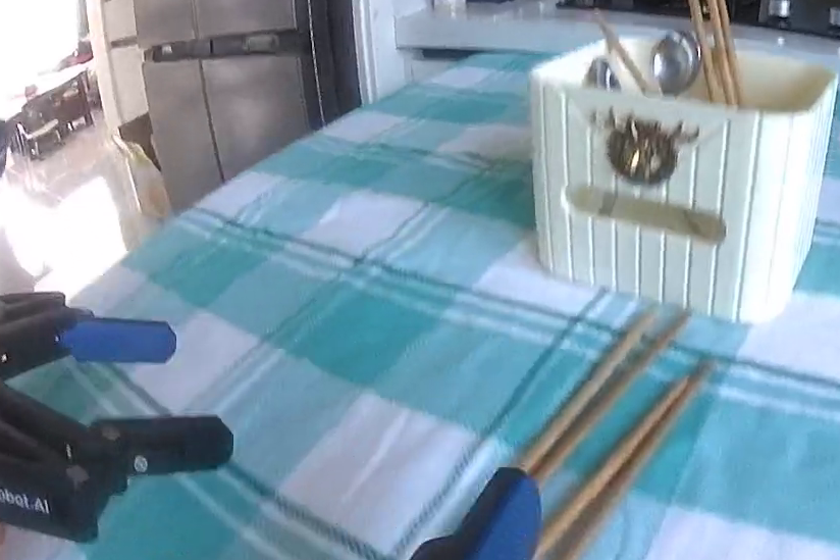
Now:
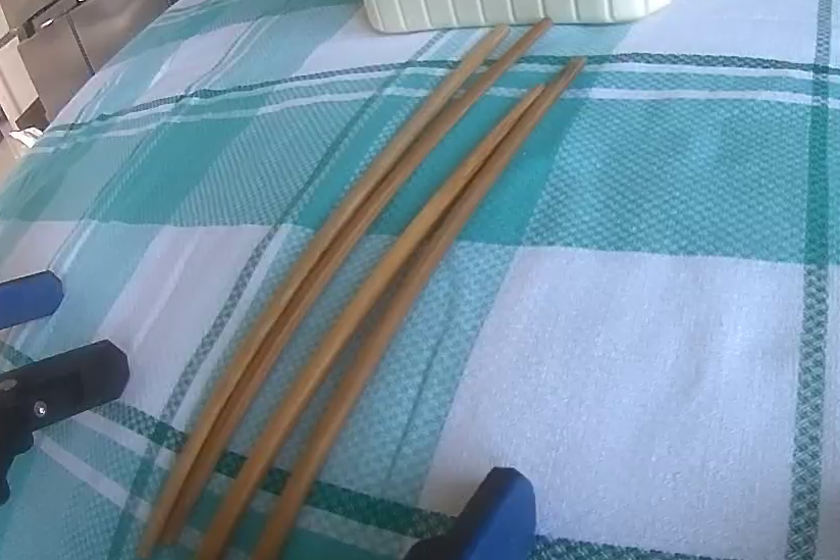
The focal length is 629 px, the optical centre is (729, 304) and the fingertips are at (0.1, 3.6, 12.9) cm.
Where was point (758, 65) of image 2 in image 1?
[837, 387]
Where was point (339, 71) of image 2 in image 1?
[519, 304]
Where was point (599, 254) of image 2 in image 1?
[722, 521]
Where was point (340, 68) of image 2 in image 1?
[520, 301]
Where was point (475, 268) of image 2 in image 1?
[641, 514]
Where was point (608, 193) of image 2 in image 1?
[730, 476]
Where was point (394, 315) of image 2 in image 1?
[588, 535]
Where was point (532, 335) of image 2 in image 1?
out of view
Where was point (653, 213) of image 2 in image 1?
[759, 497]
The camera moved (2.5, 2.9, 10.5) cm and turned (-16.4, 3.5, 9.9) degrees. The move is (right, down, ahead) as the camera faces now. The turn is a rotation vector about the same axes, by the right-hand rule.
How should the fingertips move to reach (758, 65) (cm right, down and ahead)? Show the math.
Match in image 1: (837, 387)
Lens distortion: too large to triangulate
Depth by eye: about 21.8 cm
Right of the camera: about 1.1 cm
Down from the camera: about -8.7 cm
From the fingertips = (right, down, depth) - fingertips = (1.1, -8.7, 21.8) - (0.1, 3.6, 12.9) = (1.0, -12.3, 8.9) cm
Between the fingers? no
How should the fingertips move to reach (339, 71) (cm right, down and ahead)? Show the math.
Match in image 1: (519, 304)
Lens distortion: too large to triangulate
Depth by eye: about 23.1 cm
Right of the camera: about -17.7 cm
Down from the camera: about -10.6 cm
From the fingertips = (right, down, depth) - fingertips = (-17.7, -10.6, 23.1) - (0.1, 3.6, 12.9) = (-17.8, -14.2, 10.2) cm
Between the fingers? no
